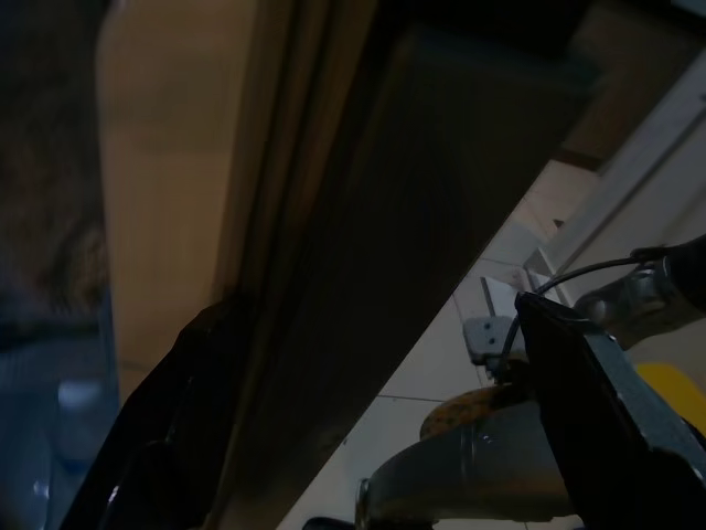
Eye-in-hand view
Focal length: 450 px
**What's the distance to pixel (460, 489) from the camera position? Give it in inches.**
roughly 15.5 inches

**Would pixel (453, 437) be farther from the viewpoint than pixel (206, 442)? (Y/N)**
Y

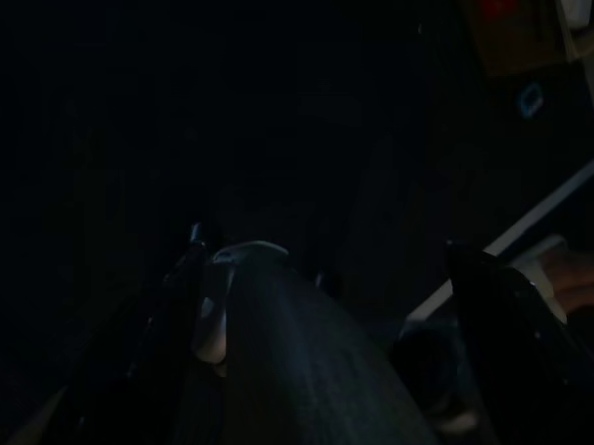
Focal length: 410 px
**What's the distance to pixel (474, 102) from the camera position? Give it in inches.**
roughly 31.2 inches

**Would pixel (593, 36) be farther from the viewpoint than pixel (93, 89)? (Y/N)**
Y

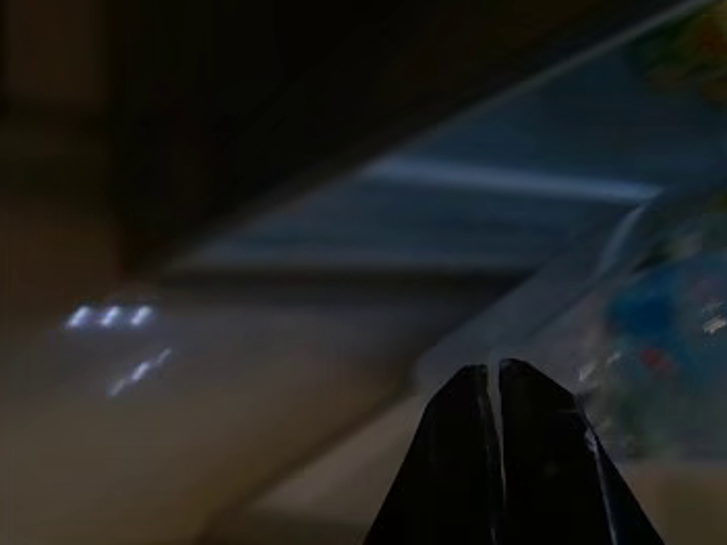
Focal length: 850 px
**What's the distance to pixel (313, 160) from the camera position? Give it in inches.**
roughly 17.1 inches

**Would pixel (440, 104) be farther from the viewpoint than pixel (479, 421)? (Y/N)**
Y

